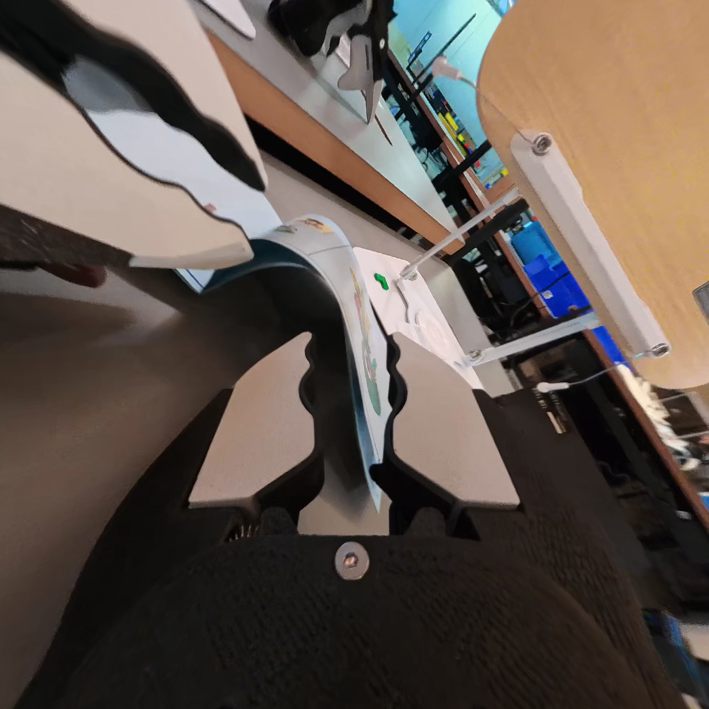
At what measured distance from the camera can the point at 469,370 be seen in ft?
1.265

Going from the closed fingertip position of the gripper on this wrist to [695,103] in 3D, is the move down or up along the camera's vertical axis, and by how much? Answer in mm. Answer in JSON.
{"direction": "up", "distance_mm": 157}

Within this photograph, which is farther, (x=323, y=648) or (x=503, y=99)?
(x=503, y=99)

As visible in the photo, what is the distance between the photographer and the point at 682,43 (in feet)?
0.608

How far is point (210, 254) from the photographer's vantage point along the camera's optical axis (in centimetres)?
10.2

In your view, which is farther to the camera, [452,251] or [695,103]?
[452,251]

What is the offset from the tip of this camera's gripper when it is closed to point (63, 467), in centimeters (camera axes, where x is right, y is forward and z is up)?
(-9.1, -5.1, -4.4)

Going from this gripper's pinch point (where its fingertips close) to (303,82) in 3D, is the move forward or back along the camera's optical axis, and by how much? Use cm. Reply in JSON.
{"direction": "forward", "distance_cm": 15.0}

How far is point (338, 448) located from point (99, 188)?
5.98 inches

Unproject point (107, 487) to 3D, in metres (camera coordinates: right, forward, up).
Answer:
(-0.082, 0.099, -0.044)

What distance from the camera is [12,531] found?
0.266 ft

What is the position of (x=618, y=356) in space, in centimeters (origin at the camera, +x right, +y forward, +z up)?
(128.1, 144.4, -0.8)

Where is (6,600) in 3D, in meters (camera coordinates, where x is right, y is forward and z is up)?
(-0.088, 0.076, -0.063)

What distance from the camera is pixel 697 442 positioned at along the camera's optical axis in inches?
51.87

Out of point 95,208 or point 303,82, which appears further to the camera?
point 303,82

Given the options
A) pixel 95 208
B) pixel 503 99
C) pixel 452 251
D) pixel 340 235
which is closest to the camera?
pixel 95 208

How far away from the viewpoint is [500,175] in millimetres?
3393

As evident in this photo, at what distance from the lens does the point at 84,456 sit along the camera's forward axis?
98mm

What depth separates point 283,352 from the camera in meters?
0.111

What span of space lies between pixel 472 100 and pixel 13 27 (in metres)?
5.316

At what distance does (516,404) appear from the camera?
1.486ft

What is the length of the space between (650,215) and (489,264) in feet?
5.153

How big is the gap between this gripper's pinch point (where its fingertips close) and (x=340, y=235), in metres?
0.076

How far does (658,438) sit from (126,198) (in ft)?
5.508

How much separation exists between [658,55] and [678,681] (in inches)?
21.70

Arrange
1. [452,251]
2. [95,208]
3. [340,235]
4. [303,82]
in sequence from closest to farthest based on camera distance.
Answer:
[95,208], [340,235], [303,82], [452,251]

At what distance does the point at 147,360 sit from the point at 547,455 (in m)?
0.497
